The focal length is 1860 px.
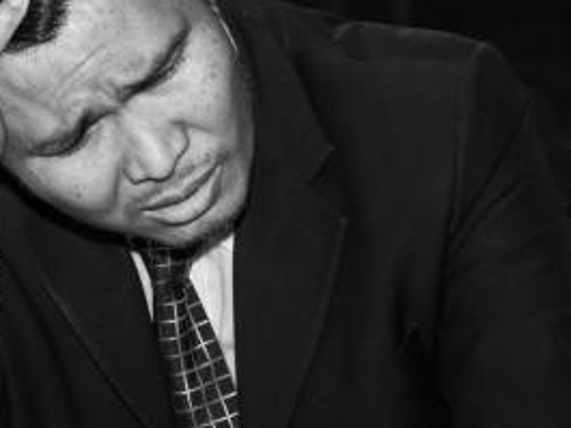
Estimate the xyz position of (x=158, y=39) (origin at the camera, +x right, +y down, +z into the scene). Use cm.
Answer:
(-11, -15, 157)

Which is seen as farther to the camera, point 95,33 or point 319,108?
point 319,108

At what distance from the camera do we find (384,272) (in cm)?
185

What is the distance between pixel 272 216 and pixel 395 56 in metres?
0.22

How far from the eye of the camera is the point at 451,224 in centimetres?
184

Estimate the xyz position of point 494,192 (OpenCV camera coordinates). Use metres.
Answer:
(0.20, -0.02, 1.85)

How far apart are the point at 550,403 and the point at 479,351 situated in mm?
84

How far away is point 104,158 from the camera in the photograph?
5.27 feet

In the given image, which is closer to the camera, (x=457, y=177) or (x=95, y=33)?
(x=95, y=33)

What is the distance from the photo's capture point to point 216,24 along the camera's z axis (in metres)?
1.66

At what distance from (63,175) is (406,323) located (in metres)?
0.43

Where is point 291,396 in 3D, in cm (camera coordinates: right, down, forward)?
(1, 18, 184)

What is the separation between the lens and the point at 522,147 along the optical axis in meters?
1.90

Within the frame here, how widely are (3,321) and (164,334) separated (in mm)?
164

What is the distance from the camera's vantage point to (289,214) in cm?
186

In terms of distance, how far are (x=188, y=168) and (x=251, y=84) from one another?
249 millimetres

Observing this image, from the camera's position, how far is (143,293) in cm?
188

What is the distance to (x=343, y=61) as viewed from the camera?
1932 mm

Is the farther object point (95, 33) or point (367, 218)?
point (367, 218)

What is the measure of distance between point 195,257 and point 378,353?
0.21 m

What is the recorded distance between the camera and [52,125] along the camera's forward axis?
1581 mm
